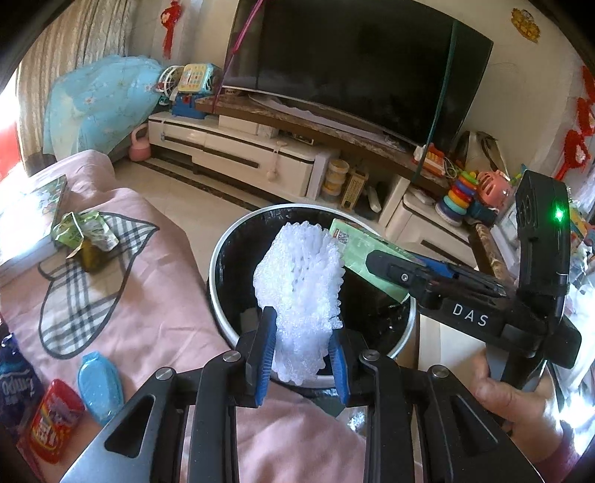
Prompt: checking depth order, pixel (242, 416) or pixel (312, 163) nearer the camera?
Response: Going with pixel (242, 416).

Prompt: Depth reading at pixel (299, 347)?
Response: That's 10.9 centimetres.

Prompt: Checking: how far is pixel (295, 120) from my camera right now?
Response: I'd say 88.3 centimetres.

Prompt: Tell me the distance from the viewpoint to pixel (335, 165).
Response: Estimated at 91.1 centimetres.

